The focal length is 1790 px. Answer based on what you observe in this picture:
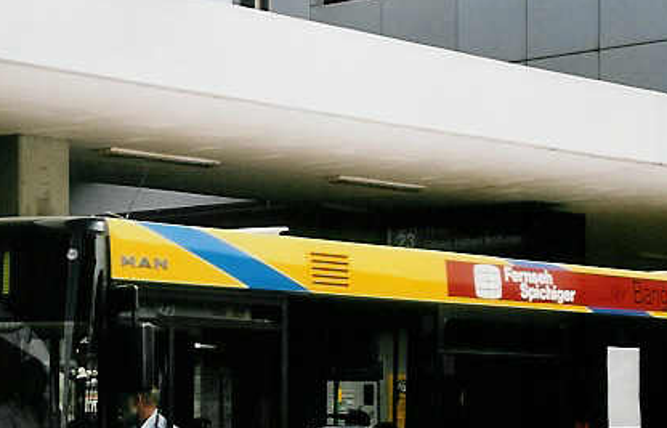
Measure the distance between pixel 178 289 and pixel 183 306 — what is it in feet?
0.36

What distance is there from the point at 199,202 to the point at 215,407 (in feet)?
46.4

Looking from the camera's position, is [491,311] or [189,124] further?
[189,124]

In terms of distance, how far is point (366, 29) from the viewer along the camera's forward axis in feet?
105

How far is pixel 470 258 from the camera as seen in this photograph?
12406 mm

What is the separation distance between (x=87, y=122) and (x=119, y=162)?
261 centimetres

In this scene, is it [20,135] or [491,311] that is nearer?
[491,311]

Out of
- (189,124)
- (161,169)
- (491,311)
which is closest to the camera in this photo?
(491,311)

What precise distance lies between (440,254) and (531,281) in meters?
0.92

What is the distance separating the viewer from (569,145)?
18145 millimetres

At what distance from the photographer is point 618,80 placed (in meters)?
28.0

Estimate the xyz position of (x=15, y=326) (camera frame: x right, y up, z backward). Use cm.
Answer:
(-175, -62, -986)

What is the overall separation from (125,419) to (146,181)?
429 inches

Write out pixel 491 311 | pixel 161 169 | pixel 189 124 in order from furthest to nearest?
pixel 161 169, pixel 189 124, pixel 491 311

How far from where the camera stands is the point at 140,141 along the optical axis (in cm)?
1739

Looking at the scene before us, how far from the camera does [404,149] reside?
1796 cm

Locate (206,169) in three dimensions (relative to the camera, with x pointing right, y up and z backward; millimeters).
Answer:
(-1379, 483, -19420)

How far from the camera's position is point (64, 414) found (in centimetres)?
963

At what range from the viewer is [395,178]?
19996 millimetres

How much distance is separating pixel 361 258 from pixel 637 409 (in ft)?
9.86

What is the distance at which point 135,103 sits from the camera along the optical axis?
1528 centimetres

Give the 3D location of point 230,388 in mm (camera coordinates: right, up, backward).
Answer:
(-611, -1032, -10521)

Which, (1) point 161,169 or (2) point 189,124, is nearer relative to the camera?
(2) point 189,124
